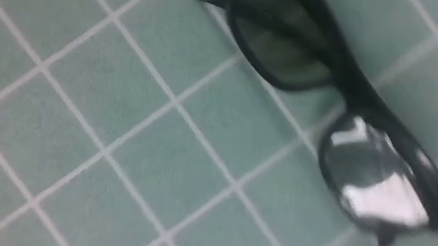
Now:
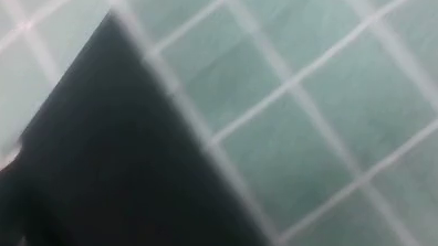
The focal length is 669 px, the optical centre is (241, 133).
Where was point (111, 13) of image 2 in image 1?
out of view
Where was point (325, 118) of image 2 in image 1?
out of view
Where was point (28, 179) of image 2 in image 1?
out of view
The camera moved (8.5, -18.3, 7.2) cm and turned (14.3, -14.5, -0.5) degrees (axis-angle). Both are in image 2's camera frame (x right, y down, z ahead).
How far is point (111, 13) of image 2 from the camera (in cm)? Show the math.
In image 1: out of view, so can't triangulate
Depth by eye ≈ 31.0 cm
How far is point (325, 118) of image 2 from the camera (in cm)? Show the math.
In image 1: out of view, so can't triangulate
Depth by eye ≈ 28.1 cm
